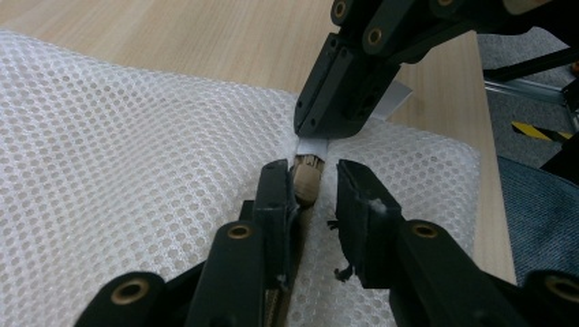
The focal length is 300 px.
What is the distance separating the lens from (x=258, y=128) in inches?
4.95

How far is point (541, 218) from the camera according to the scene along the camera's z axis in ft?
0.580

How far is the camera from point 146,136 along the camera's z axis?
12.1 centimetres

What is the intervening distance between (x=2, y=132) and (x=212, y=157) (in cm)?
8.1

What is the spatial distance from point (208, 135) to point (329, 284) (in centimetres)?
7.4

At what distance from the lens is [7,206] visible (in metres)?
0.103

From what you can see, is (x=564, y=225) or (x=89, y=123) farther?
(x=564, y=225)

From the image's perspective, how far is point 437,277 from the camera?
0.170ft

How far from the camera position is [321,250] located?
0.097 metres

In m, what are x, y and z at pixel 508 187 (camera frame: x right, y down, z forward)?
(0.143, 0.015, 0.192)

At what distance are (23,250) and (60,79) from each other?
7.3 centimetres

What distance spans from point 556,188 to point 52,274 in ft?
0.882

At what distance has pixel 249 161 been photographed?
0.118 metres

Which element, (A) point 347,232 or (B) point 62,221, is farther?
(B) point 62,221

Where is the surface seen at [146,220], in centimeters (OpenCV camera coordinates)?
(-5.1, 2.0, 10.5)

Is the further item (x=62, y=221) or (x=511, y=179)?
(x=511, y=179)

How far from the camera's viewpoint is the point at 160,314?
0.053m

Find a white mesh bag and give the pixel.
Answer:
[124,151]
